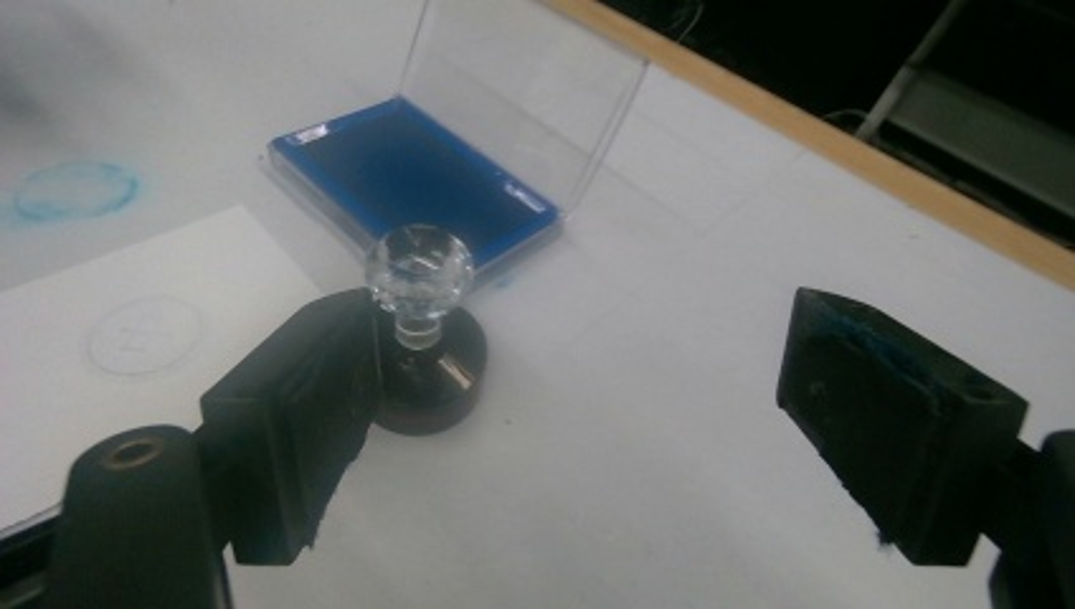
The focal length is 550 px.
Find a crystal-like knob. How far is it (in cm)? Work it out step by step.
Location: (419, 262)
Edge pixels: (368, 255), (454, 304)
Size in the image = √((454 − 368)² + (304 − 255)²) = 99 px
Real size ≈ 3.1 cm
Distance = focal length × real size / size in the image = 550 × 3.1 / 99 = 17.2 cm
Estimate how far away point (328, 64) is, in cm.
37.0
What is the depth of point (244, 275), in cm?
24.6
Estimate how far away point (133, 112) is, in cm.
30.5
